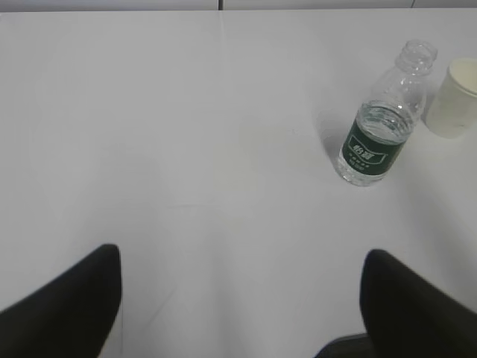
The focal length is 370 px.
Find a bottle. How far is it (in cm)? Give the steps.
Location: (376, 127)
Edge pixels: (348, 181), (431, 45)
Size in pixels = √((431 − 348)² + (181 − 45)²) = 159 px
Real size ≈ 16.2 cm
Depth = focal length × real size / size in pixels = 370 × 16.2 / 159 = 37.7 cm
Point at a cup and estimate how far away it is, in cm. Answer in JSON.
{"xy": [456, 98], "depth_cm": 45.5}
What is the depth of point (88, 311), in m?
0.096
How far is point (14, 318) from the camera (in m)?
0.076
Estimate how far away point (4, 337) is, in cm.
6.9
